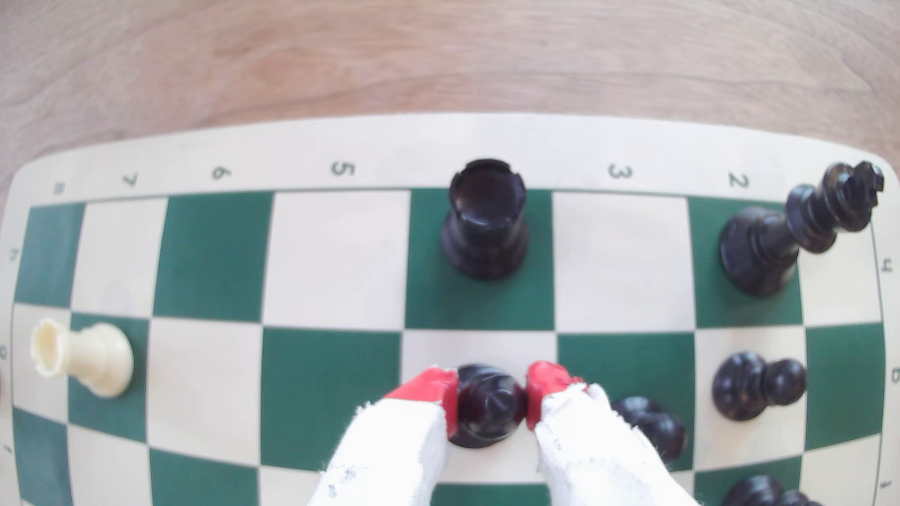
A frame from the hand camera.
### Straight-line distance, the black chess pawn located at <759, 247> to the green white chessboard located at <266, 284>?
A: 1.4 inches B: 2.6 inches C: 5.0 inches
C

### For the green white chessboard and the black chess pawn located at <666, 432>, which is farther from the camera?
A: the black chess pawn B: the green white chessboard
B

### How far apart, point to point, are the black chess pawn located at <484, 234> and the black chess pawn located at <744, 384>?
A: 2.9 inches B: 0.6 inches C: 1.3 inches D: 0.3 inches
A

